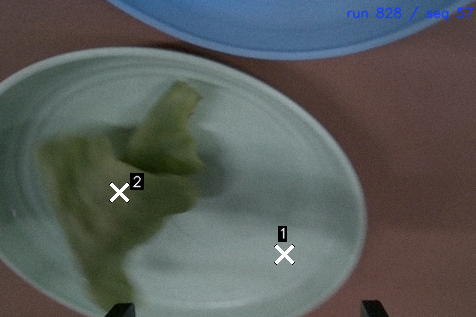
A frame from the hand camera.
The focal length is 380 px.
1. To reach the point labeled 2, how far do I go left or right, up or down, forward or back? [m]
left 0.062 m, up 0.046 m, forward 0.021 m
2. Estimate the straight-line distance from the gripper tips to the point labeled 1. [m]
around 0.063 m
